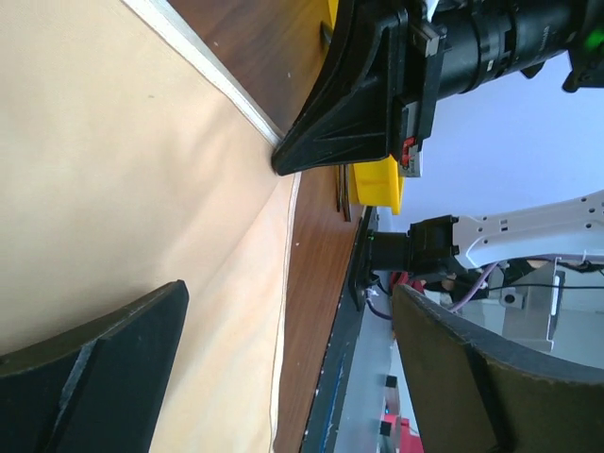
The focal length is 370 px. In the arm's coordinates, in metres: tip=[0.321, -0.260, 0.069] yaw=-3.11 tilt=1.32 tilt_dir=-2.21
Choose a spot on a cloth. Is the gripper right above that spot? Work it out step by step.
Cloth: at (139, 184)
Where the gripper would land: (171, 283)
Offset right in the image ~ -0.023 m
Offset up in the image ~ 0.043 m
Image right, in the arm's axes = (cos(yaw), sin(yaw)) = (cos(-3.11), sin(-3.11)) = (-1.000, -0.032)
Image up, in the arm's axes = (-sin(yaw), cos(yaw)) = (0.032, -1.000)
Move = offset right * image right + offset up * image up = -0.023 * (-1.000, -0.032) + 0.043 * (0.032, -1.000) = (0.024, -0.042) m
Goal = tip + move = (0.321, -0.260) + (0.024, -0.042) = (0.345, -0.302) m
Distance to move = sqrt(0.024**2 + (-0.042)**2) = 0.048 m
Lined up (within 0.02 m)? 0.048 >= 0.02, so no
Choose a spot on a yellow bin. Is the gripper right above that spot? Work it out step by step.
Yellow bin: at (378, 183)
Where the gripper would land: (171, 283)
Offset right in the image ~ 0.388 m
Offset up in the image ~ 0.100 m
Image right, in the arm's axes = (cos(yaw), sin(yaw)) = (cos(-3.11), sin(-3.11)) = (-1.000, -0.032)
Image up, in the arm's axes = (-sin(yaw), cos(yaw)) = (0.032, -1.000)
Move = offset right * image right + offset up * image up = 0.388 * (-1.000, -0.032) + 0.100 * (0.032, -1.000) = (-0.385, -0.112) m
Goal = tip + move = (0.321, -0.260) + (-0.385, -0.112) = (-0.064, -0.372) m
Distance to move = sqrt((-0.385)**2 + (-0.112)**2) = 0.401 m
Lined up (within 0.02 m)? 0.401 >= 0.02, so no
